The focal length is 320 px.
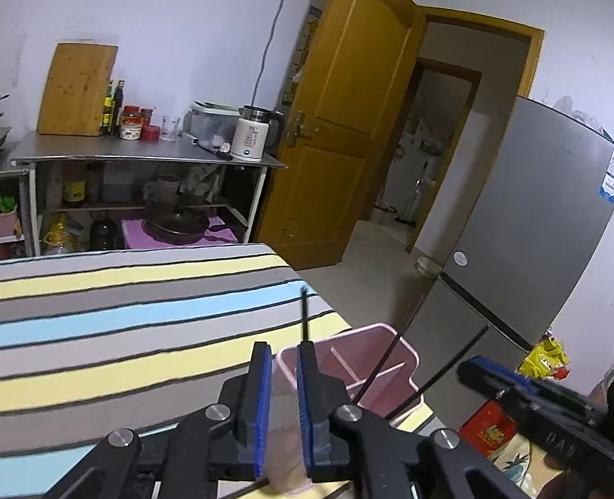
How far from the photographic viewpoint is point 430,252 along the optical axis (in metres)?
3.063

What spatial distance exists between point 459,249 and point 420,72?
2.863 metres

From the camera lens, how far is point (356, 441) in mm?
68

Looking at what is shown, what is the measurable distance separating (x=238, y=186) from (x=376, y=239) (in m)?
1.881

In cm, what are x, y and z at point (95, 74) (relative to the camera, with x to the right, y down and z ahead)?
(-92.1, -81.0, 101.9)

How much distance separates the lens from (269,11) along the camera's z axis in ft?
4.536

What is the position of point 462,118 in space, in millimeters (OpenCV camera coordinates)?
(1506, -1276, 2607)

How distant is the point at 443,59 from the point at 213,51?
8.026ft

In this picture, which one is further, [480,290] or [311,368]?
[480,290]

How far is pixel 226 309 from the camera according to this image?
19.35 inches

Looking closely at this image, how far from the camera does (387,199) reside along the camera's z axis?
3751 mm

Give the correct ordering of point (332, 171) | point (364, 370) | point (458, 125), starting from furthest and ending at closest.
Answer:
point (458, 125)
point (332, 171)
point (364, 370)

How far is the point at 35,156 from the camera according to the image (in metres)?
0.753

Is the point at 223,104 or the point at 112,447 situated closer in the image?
the point at 112,447

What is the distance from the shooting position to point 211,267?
584mm

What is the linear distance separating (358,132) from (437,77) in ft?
6.789

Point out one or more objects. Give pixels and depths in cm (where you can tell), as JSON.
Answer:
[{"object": "black chopstick", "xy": [305, 316]}, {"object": "grey fridge", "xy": [527, 229], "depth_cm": 91.2}, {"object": "open wooden door", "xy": [353, 116], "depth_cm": 169.8}, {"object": "metal shelf", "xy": [147, 157], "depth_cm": 103.7}]

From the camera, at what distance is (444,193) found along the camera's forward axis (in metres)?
2.902
